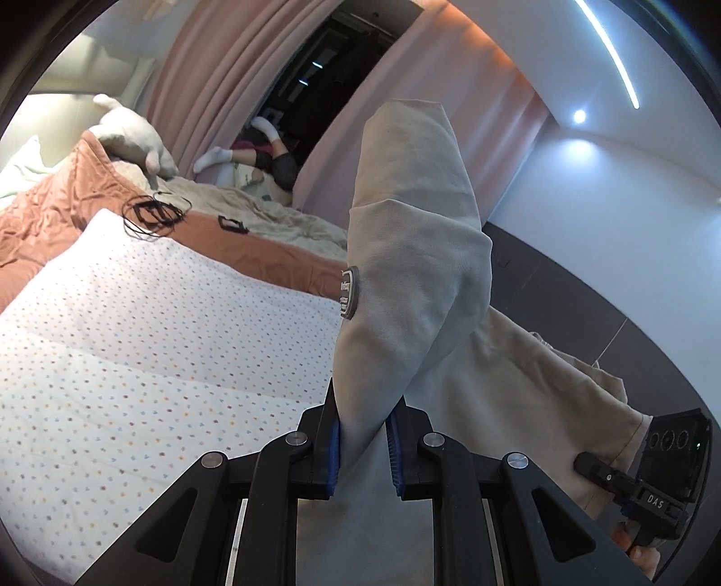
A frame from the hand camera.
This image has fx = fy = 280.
Query: Say the depth of pixel x=403, y=462. Give it in mm. Roughly is fine.
Result: Close to 71 millimeters.
Query: Say the depth of the large beige garment at x=415, y=280. Give it in mm. Roughly is fine.
Result: Close to 105 millimeters.
Query: Say the depth of the orange-brown blanket at x=253, y=248. Give it in mm. Roughly is fine.
Result: Close to 815 millimeters.
Query: Say the depth of the white dotted sheet at x=149, y=343. Give it in mm. Roughly is fine.
Result: Close to 392 millimeters.
Query: Say the depth of pixel x=515, y=135. Give it in mm. Roughly is fine.
Result: Close to 1540 millimeters.
Query: Say the depth of pixel x=272, y=135. Give it in mm. Roughly is fine.
Result: Close to 1361 millimeters.
